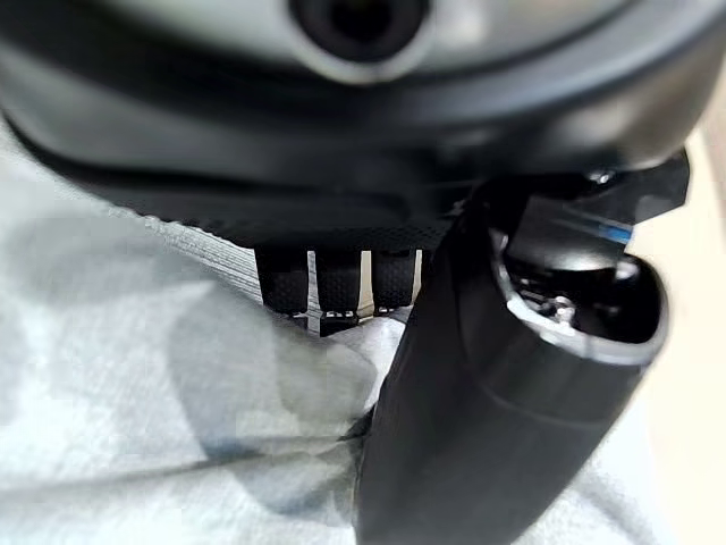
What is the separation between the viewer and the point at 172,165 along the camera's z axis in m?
0.062

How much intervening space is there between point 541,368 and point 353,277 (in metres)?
0.075

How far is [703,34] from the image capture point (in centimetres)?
4.7

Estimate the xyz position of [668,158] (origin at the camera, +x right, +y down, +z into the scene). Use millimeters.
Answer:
(53, -24, 63)

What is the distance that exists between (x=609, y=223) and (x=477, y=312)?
0.031m

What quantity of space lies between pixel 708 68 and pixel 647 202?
0.022 metres

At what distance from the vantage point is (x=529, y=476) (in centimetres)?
7.9

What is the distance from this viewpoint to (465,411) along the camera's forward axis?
0.255ft

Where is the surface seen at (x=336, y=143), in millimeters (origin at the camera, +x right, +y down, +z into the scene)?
(-7, -23, 56)

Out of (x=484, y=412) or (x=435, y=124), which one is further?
(x=484, y=412)

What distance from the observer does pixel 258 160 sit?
6.0 cm

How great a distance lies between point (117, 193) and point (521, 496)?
0.110 meters

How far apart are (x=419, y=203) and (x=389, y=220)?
0.037ft

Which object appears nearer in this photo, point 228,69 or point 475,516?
point 228,69

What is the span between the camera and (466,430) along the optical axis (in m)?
0.079

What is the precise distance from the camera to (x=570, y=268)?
70 mm

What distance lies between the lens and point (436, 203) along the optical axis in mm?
70

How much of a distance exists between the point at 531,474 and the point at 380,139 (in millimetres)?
78

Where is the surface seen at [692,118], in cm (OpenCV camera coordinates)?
(5.5, -2.9, 5.9)

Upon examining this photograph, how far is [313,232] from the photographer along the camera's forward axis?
0.285ft
